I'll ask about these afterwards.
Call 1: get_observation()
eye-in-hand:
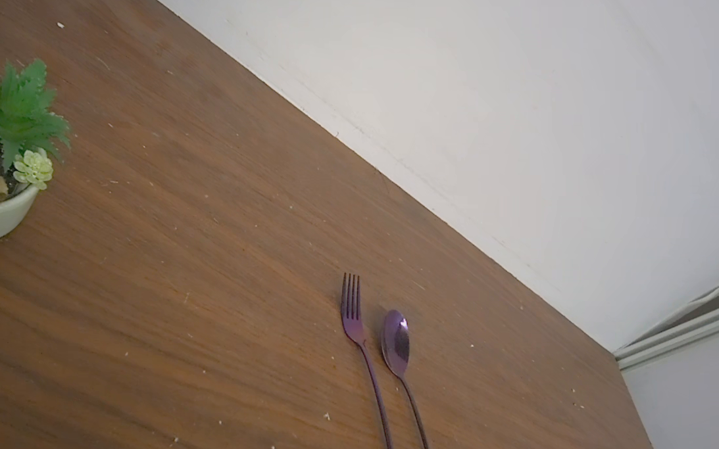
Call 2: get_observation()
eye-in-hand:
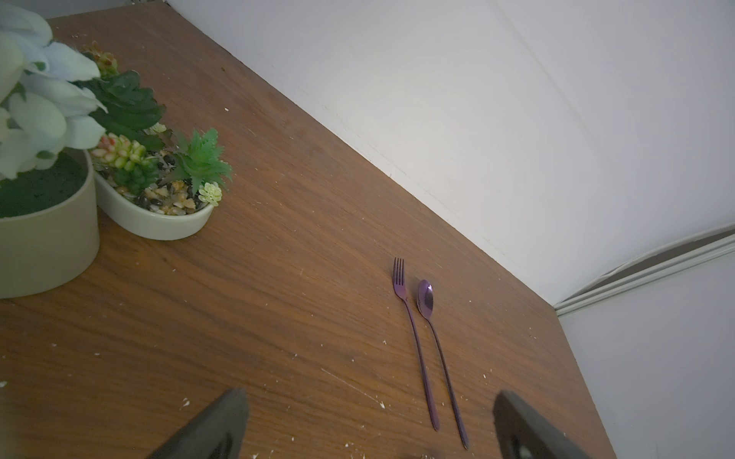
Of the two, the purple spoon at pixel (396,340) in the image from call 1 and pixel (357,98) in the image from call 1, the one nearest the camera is the purple spoon at pixel (396,340) in the image from call 1.
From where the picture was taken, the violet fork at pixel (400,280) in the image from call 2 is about 43.2 centimeters away.
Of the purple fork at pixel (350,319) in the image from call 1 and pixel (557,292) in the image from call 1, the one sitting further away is pixel (557,292) in the image from call 1.
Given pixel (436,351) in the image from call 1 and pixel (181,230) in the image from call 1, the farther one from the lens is pixel (436,351) in the image from call 1.
